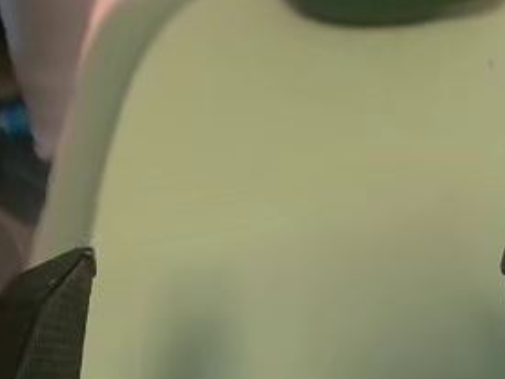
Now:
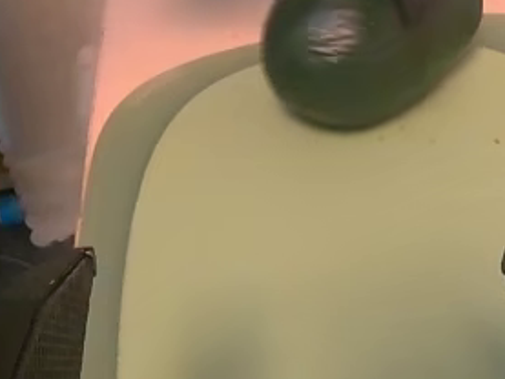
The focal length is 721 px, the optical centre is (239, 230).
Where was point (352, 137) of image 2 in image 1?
[349, 50]
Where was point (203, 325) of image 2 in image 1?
[178, 212]
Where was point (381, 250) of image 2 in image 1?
[361, 159]
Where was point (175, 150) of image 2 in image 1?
[172, 47]
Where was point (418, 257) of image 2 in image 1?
[396, 169]
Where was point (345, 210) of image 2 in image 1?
[331, 118]
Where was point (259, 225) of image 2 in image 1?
[245, 124]
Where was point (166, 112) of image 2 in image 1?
[168, 10]
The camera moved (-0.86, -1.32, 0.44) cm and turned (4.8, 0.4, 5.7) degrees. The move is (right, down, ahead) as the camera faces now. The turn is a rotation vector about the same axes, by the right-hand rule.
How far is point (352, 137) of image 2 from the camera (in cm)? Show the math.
Match in image 1: (349, 50)
Lens distortion: small
With the camera's turn undone = (349, 50) rotated by (-4.8, -0.4, -5.7) degrees = (327, 104)
Shift in y = 104 - 137 = -33 px
Pixels from centre = 104 - 230 = -126 px
Depth = (focal length * move down - pixels from centre * move ahead) / shift = (721 * (-1.32) - (-126) * 0.44) / (-33) = (-951.72 - (-55.44)) / (-33) = -896.28 / (-33) = 27.2 cm
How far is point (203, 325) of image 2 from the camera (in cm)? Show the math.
Match in image 1: (178, 212)
Lens distortion: small
With the camera's turn undone = (178, 212) rotated by (-4.8, -0.4, -5.7) degrees = (174, 279)
Shift in y = 279 - 325 = -46 px
Pixels from centre = 279 - 230 = 49 px
Depth = (focal length * move down - pixels from centre * move ahead) / shift = (721 * (-1.32) - 49 * 0.44) / (-46) = (-951.72 - 21.56) / (-46) = -973.28 / (-46) = 21.2 cm
